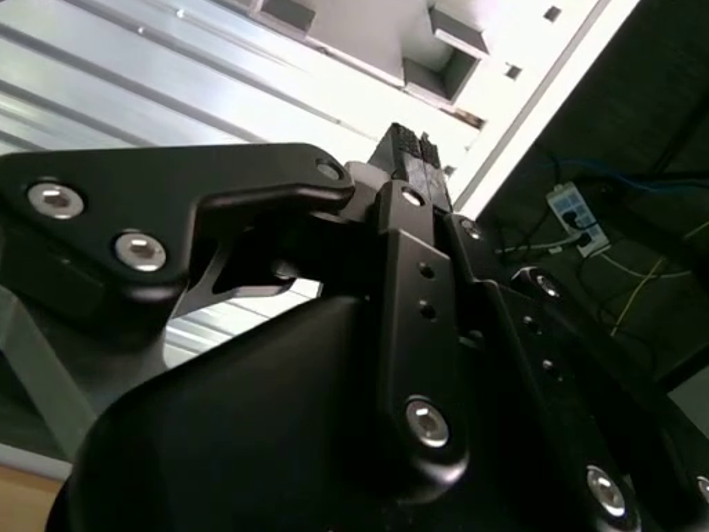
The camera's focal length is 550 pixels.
How far does the spot at column 668, row 300 lie from the point of view of this shot? roughly 1528mm
How far does the spot at column 303, row 506 lie from the point of view of this shot? roughly 61mm
How far does the spot at column 398, row 311 lie from the point of view of this shot? roughly 86mm
How far does the spot at column 55, row 404 lie from the point of view of this shot? roughly 73mm
How far does the spot at column 243, row 393 lie from the point of view of this shot? roughly 69mm
